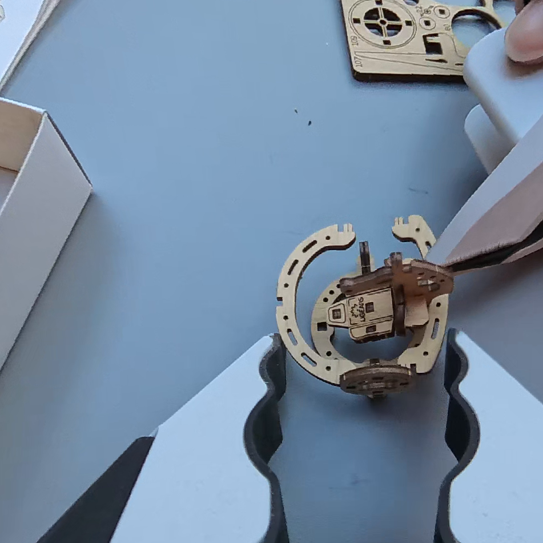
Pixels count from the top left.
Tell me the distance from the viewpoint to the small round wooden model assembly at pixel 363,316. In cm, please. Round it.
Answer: ~14 centimeters
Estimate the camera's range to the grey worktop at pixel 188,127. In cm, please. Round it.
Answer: ~21 centimeters
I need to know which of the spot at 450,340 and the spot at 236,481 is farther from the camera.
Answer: the spot at 450,340
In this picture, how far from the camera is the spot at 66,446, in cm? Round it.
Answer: ~14 centimeters
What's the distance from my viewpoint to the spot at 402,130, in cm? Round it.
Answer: ~20 centimeters
